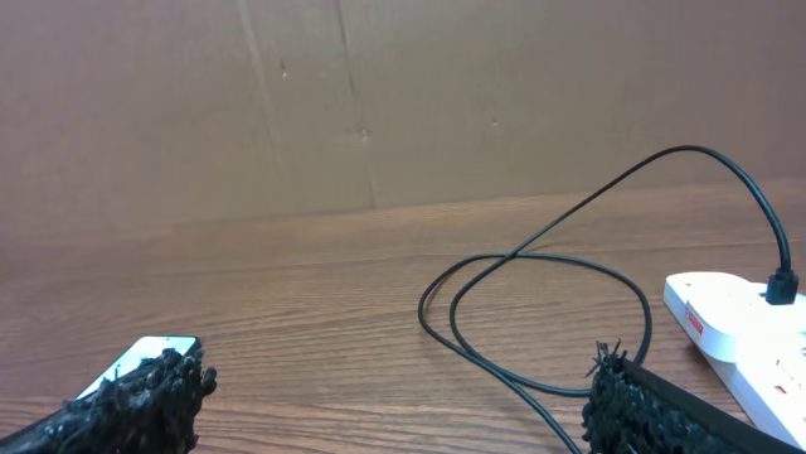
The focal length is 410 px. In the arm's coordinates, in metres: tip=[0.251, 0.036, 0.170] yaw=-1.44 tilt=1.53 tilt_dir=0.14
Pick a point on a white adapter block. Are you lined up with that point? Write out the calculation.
White adapter block: pixel (746, 332)
Where the gripper would land if it went straight down: below the image
Offset right in the image: about 0.200 m
Offset up in the image: about 0.131 m
Image right, in the arm's axes = (cos(yaw), sin(yaw)) = (cos(-1.44), sin(-1.44)) = (0.130, -0.991)
Image up, in the arm's axes = (-sin(yaw), cos(yaw)) = (0.991, 0.130)
Move = offset right * image right + offset up * image up = 0.200 * (0.130, -0.991) + 0.131 * (0.991, 0.130) = (0.156, -0.181) m
Target = tip + move = (0.251, 0.036) + (0.156, -0.181) = (0.407, -0.145) m
Distance to move = sqrt(0.156^2 + (-0.181)^2) = 0.239 m
Lined up (within 0.02 m)? 0.239 >= 0.02, so no
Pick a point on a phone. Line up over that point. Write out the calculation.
Phone: pixel (146, 348)
Where the gripper would land if it went straight down: below the image
Offset right in the image: about -0.288 m
Offset up in the image: about 0.235 m
Image right, in the arm's axes = (cos(yaw), sin(yaw)) = (cos(-1.44), sin(-1.44)) = (0.130, -0.991)
Image up, in the arm's axes = (-sin(yaw), cos(yaw)) = (0.991, 0.130)
Move = offset right * image right + offset up * image up = -0.288 * (0.130, -0.991) + 0.235 * (0.991, 0.130) = (0.195, 0.316) m
Target = tip + move = (0.251, 0.036) + (0.195, 0.316) = (0.446, 0.352) m
Distance to move = sqrt(0.195^2 + 0.316^2) = 0.371 m
Lined up to begin with (within 0.02 m)? 0.371 >= 0.02, so no
